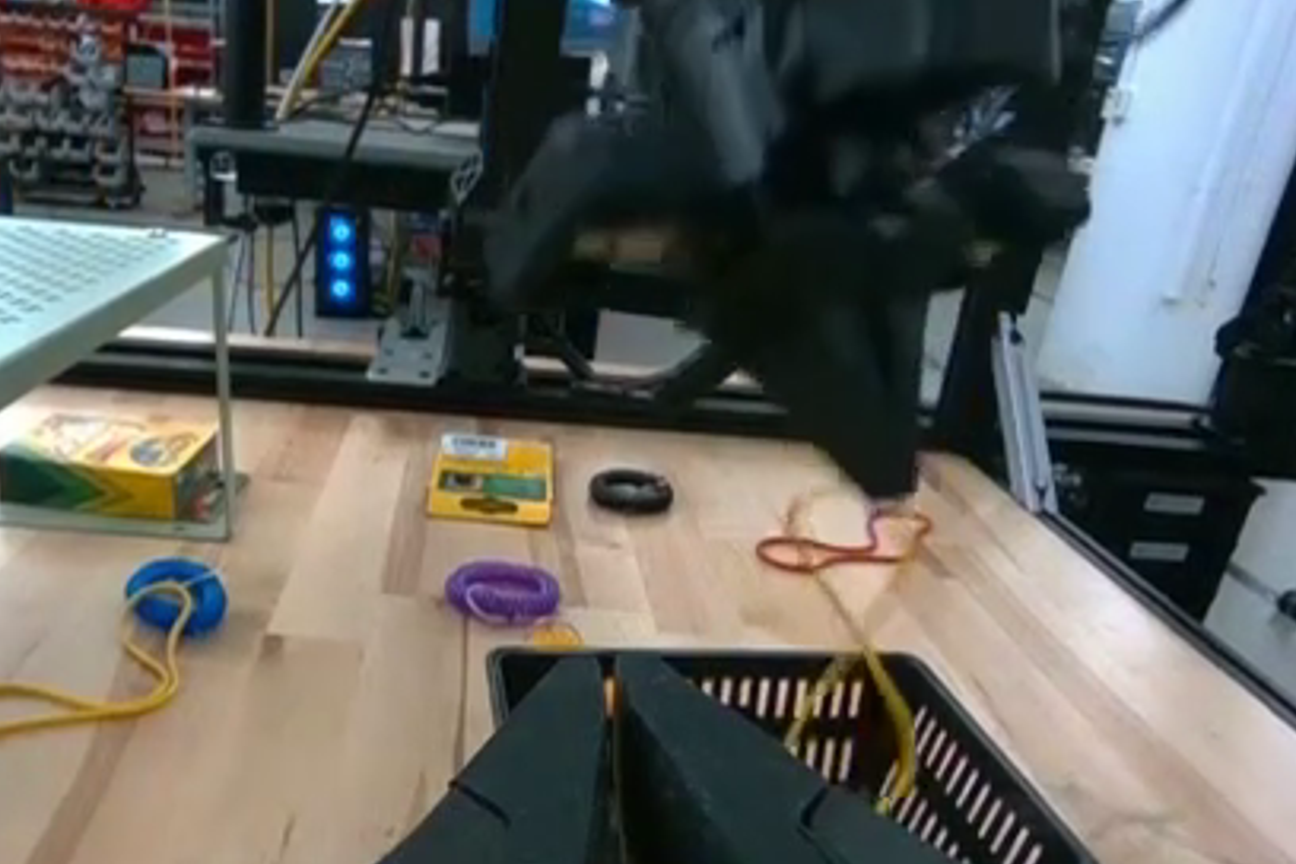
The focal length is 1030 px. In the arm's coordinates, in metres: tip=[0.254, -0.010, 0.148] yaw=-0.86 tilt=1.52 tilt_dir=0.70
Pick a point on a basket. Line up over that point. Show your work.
Basket: pixel (986, 789)
Where the gripper would land: below the image
Error right in the image ≈ 0.145 m
Error up in the image ≈ 0.164 m
Image right, in the arm's axes = (cos(yaw), sin(yaw)) = (cos(-0.86), sin(-0.86)) = (0.652, -0.758)
Image up, in the arm's axes = (-sin(yaw), cos(yaw)) = (0.758, 0.652)
Move = error right × image right + error up × image up = 0.145 × (0.652, -0.758) + 0.164 × (0.758, 0.652) = (0.219, -0.003) m
Goal = tip + move = (0.254, -0.010) + (0.219, -0.003) = (0.473, -0.013) m
Distance to move = √(0.219² + (-0.003)²) = 0.219 m
Lined up already (within 0.02 m)? 0.219 ≥ 0.02, so no
